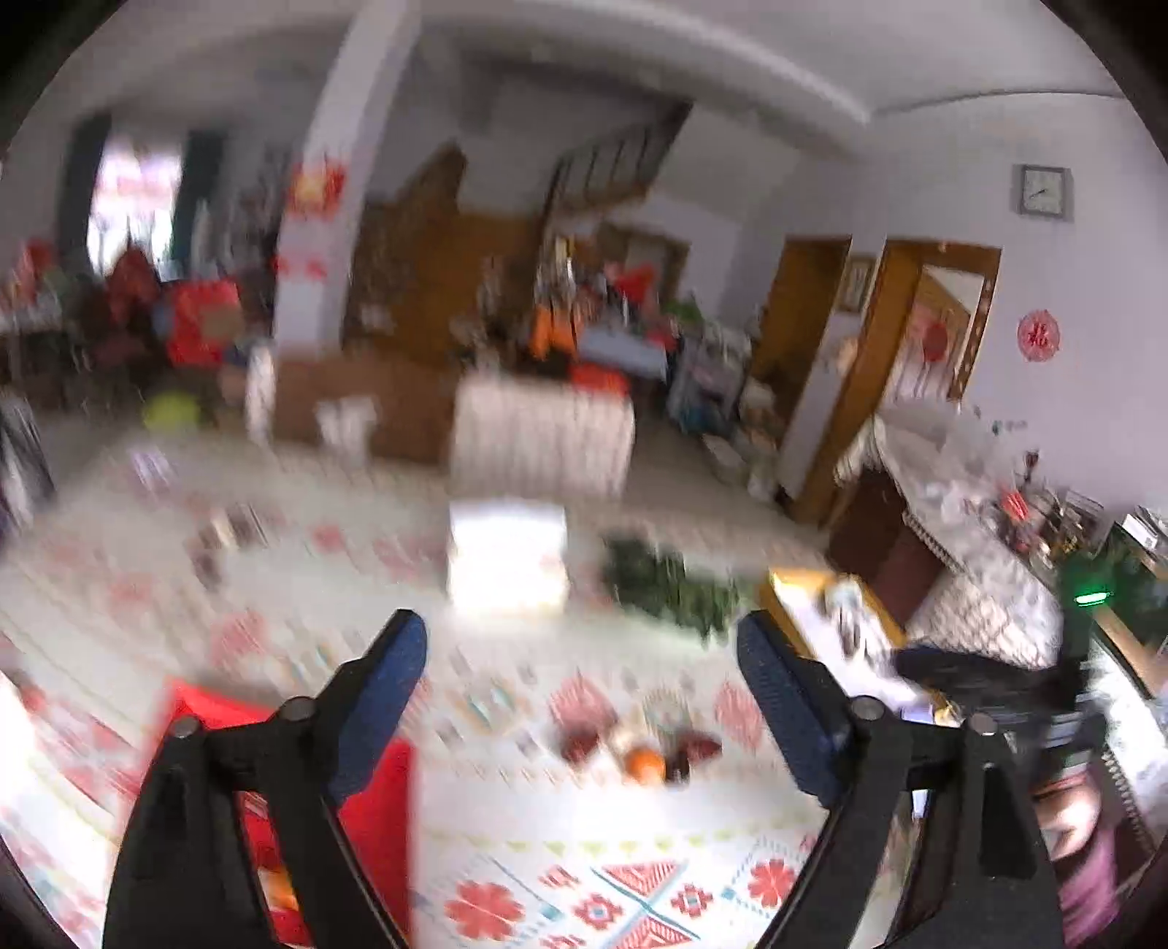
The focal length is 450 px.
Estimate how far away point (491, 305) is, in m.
3.185
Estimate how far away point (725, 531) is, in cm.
84.7
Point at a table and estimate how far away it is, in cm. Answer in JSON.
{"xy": [511, 860], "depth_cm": 25.6}
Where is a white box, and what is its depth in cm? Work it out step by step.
Position in the image: (507, 555)
Endpoints: (447, 559), (565, 556)
Span in pixels = sqrt((565 - 447)^2 + (559 - 556)^2) = 118 px
True span: about 14.1 cm
Depth = focal length * true span / span in pixels = 450 * 14.1 / 118 = 53.8 cm
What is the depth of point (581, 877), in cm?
25.3
